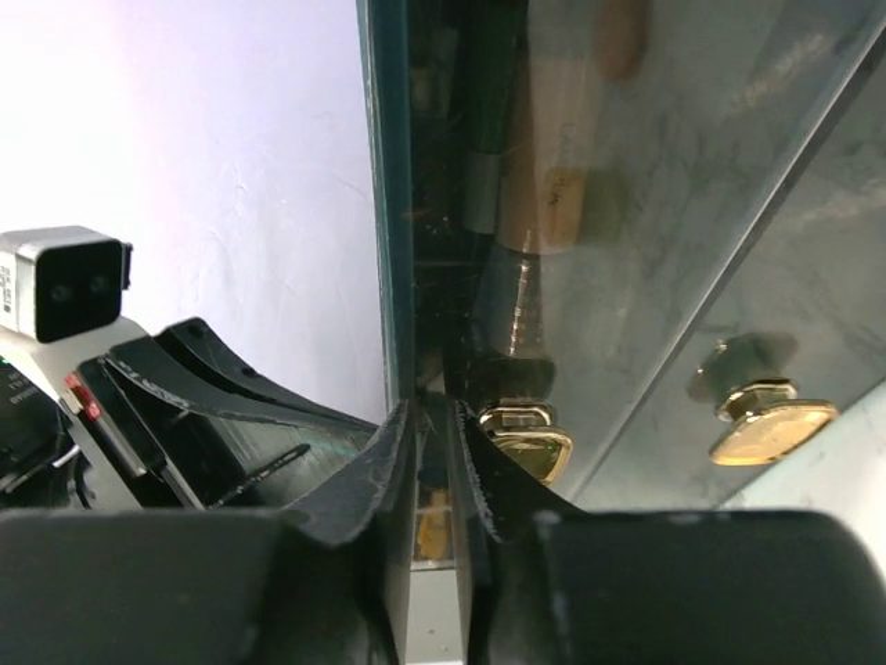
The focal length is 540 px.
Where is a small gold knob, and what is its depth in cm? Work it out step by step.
Position in the image: (521, 430)
Edge pixels: (497, 405), (566, 462)
Span in pixels = √((566 - 497)² + (462 - 405)²) = 89 px
Real span ≈ 2.5 cm
Distance = focal length × real span / span in pixels = 540 × 2.5 / 89 = 15.2 cm
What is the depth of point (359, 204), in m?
0.51
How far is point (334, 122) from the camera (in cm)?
48.3
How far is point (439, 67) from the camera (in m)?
0.08
